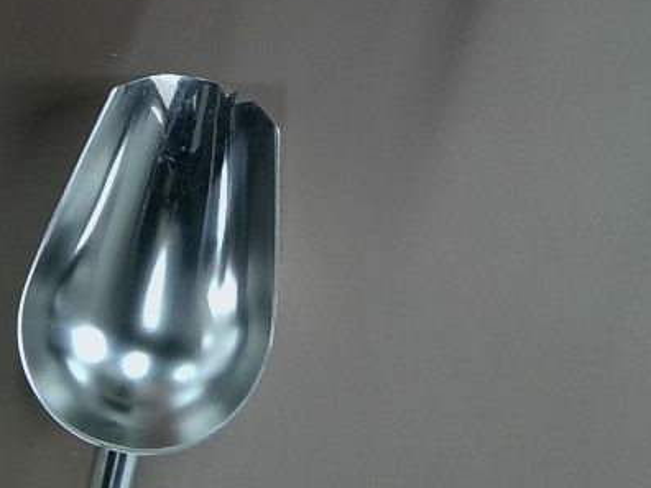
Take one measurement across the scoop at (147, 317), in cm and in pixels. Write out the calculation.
Actual span ≈ 9.6 cm
Edge pixels: (30, 272), (264, 363)
Apparent span = √((264 - 30)² + (363 - 272)²) = 251 px
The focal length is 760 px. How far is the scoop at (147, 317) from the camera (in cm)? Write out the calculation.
Distance = focal length · actual span / apparent span = 760 · 9.6 / 251 = 29.1 cm
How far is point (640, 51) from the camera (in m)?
0.321
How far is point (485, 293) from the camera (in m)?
0.328
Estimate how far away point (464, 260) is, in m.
0.327
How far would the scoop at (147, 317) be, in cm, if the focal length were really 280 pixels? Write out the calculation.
Distance = focal length · actual span / apparent span = 280 · 9.6 / 251 = 10.7 cm
